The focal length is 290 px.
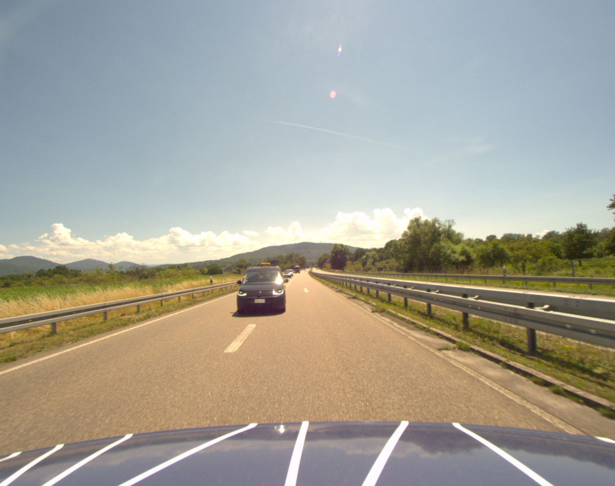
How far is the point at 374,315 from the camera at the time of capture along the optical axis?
10.0 meters

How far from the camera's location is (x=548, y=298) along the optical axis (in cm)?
1335

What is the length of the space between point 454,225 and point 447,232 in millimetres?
1803

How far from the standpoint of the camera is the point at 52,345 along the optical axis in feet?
21.9

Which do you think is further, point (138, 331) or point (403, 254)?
point (403, 254)

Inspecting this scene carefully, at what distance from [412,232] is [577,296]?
42973mm

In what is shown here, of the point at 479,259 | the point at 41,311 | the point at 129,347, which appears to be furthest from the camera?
the point at 479,259

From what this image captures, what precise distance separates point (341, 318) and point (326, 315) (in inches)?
39.2

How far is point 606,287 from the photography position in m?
14.9

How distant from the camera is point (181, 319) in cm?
1068

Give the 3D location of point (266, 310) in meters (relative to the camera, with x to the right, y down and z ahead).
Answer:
(-1.46, 2.46, 10.36)

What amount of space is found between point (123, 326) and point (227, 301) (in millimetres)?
7853

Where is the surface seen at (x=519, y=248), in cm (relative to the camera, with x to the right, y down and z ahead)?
(3024, 92, 4215)

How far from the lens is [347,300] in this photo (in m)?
15.1

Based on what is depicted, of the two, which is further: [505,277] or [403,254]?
[403,254]

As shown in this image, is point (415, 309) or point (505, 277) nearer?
point (415, 309)

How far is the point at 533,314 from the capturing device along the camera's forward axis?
193 inches

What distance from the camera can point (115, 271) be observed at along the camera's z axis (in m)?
61.3

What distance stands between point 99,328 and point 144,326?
124 centimetres

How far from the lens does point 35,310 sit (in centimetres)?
961

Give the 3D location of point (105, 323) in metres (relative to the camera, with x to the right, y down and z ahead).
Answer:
(-6.62, 2.65, 9.36)

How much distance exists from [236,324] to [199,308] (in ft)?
18.2

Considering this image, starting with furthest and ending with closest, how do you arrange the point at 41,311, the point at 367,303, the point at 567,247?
1. the point at 567,247
2. the point at 367,303
3. the point at 41,311
